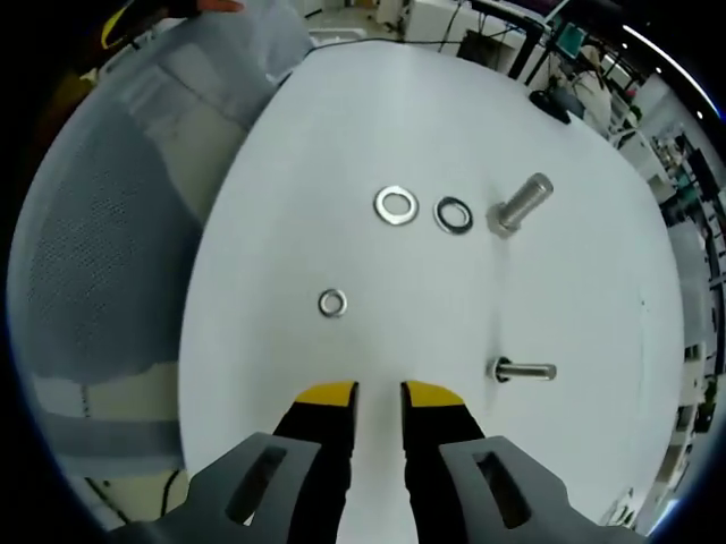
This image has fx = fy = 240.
true width of the small washer at (391, 218) (cm) = 3.5
